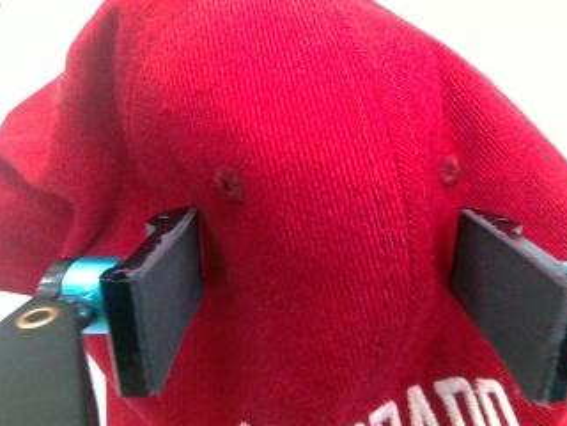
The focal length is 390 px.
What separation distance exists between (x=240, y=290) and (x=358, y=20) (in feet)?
0.226

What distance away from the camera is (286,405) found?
10.2 cm

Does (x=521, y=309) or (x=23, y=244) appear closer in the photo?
(x=521, y=309)

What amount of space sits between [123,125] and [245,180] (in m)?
0.035

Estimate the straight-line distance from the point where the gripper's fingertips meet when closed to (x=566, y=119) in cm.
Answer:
18.7

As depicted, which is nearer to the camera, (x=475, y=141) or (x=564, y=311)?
(x=564, y=311)

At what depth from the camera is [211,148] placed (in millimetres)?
89

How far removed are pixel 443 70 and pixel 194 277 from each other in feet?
0.257

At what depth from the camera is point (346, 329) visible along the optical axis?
0.094 metres

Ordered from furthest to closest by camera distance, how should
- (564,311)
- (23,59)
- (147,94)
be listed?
(23,59) → (147,94) → (564,311)

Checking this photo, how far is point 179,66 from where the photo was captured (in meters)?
0.090

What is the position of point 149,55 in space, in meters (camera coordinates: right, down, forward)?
(-0.031, -0.036, 0.089)

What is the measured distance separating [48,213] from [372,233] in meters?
0.088

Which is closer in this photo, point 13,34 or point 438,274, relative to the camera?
point 438,274

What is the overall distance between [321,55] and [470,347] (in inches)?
3.08

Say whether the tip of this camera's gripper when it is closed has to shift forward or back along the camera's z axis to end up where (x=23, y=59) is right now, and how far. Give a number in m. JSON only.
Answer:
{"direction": "forward", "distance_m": 0.159}

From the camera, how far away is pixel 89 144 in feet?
0.332

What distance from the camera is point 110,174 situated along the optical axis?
105 mm

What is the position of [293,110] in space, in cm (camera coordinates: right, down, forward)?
(0.2, -2.5, 9.4)

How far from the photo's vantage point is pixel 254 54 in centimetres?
8.8

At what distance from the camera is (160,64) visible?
0.292 feet

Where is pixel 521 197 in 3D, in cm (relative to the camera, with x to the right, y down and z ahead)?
(5.8, -0.4, 9.3)

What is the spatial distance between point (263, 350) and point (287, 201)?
4.1cm

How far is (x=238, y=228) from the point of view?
0.288 ft

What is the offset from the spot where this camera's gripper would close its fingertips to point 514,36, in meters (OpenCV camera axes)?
(0.139, -0.122, 0.133)

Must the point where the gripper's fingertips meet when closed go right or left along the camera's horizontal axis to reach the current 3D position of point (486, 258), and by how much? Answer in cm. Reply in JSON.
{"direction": "right", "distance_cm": 3.2}

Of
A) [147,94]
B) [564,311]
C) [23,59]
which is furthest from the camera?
[23,59]
